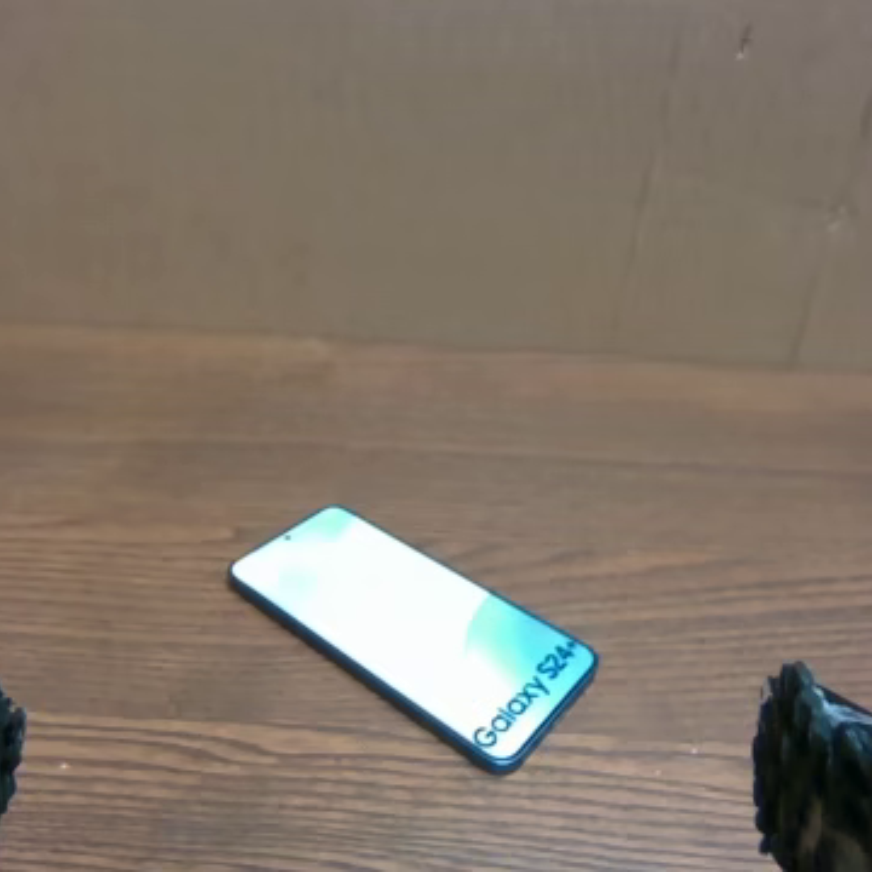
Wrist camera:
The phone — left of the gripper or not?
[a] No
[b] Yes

[a] No

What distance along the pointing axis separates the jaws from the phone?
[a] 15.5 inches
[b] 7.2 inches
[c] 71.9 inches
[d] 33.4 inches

[b] 7.2 inches

